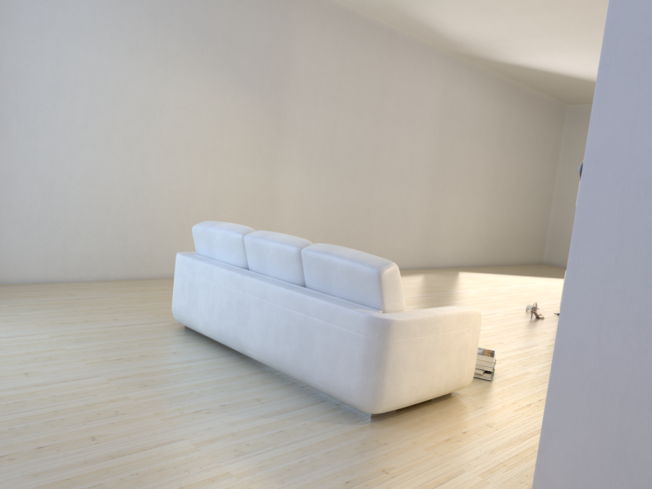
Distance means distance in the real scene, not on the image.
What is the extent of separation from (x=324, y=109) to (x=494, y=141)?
4456 mm

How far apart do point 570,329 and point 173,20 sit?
5.15 metres

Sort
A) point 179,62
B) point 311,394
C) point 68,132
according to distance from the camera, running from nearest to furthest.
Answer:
point 311,394
point 68,132
point 179,62

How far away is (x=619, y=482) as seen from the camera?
2038 millimetres

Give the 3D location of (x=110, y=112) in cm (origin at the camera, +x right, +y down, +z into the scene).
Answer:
(-210, -129, 550)

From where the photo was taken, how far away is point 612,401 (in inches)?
81.0

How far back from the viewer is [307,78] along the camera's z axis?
7177 mm

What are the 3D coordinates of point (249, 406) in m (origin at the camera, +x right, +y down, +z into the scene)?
(-0.40, 0.86, 2.98)

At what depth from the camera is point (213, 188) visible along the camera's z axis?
254 inches

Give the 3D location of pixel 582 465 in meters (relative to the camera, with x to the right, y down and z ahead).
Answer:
(0.97, 0.83, 2.13)

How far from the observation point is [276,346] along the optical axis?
3.40 metres

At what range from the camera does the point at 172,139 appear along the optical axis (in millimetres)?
6001

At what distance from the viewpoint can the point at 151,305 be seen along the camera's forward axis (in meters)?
4.92

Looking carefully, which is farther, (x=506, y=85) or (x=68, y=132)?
(x=506, y=85)

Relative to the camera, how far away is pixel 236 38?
6.37m

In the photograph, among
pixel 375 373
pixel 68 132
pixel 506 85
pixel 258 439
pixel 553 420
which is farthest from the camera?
pixel 506 85

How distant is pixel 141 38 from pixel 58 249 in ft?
7.30

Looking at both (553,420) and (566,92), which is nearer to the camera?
(553,420)

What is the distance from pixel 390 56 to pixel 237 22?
270 centimetres

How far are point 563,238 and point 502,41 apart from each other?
5.81 m

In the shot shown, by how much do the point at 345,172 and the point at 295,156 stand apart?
3.17ft

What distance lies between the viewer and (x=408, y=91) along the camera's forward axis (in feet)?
28.2

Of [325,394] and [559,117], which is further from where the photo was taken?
[559,117]
